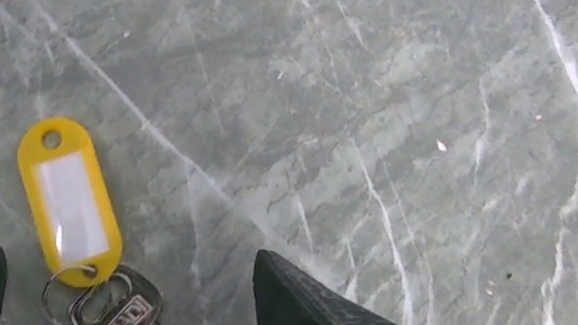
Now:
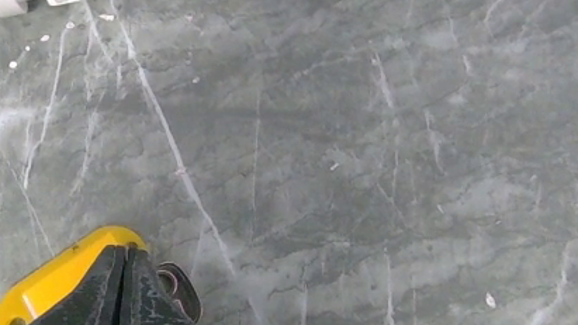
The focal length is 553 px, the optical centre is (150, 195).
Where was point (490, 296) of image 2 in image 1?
[439, 142]
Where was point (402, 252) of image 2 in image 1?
[362, 130]
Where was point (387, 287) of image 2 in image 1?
[361, 165]
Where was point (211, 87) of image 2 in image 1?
[144, 36]
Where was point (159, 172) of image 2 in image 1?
[126, 132]
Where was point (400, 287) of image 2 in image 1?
[370, 161]
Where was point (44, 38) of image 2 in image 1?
out of view
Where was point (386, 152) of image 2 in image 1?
[318, 48]
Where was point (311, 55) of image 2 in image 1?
out of view
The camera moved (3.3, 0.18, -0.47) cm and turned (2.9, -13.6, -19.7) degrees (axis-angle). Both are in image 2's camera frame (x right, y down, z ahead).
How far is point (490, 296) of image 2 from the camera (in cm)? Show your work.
In image 1: (439, 142)
Lens distortion: small
With the camera's turn undone = (439, 142) rotated by (-2.9, 13.6, 19.7) degrees = (628, 306)
Disparity in x = 628 - 490 = 138 px
Pixels from centre = 628 - 150 = 478 px
Depth = (focal length * move right - pixels from centre * move ahead) / disparity = (553 * 3.3 - 478 * (-0.47)) / 138 = (1824.9 - (-224.66)) / 138 = 2049.56 / 138 = 14.9 cm
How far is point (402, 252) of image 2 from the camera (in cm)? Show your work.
In image 1: (362, 130)
Lens distortion: small
With the camera's turn undone = (362, 130) rotated by (-2.9, 13.6, 19.7) degrees = (535, 261)
Disparity in x = 535 - 402 = 133 px
Pixels from centre = 535 - 150 = 385 px
Depth = (focal length * move right - pixels from centre * move ahead) / disparity = (553 * 3.3 - 385 * (-0.47)) / 133 = (1824.9 - (-180.95)) / 133 = 2005.85 / 133 = 15.1 cm
